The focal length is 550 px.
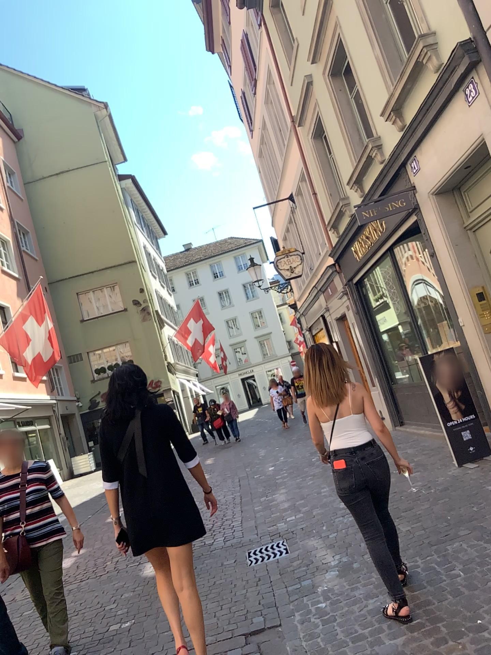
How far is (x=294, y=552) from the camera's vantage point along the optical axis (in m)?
4.47

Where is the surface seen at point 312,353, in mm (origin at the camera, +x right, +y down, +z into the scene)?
(387, 162, 3232)

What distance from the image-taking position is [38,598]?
3.74 metres

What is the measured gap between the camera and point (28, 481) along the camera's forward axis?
3.74 meters

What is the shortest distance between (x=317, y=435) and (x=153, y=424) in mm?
981

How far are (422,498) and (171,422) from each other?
2.84m

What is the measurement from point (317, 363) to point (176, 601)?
1.53 m

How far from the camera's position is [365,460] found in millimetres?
3092

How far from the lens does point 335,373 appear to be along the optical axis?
10.5 ft

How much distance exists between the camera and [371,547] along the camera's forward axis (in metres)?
3.07

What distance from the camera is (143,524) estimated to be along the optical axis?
2867mm

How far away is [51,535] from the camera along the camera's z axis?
3699 mm

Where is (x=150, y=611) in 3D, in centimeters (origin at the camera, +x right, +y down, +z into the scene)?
(-73, 217, 416)

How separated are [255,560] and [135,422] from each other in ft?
7.31

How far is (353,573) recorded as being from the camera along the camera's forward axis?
3.76m

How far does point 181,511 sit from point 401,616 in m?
1.28

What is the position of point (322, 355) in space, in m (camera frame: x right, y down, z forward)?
(0.45, 0.18, 3.23)
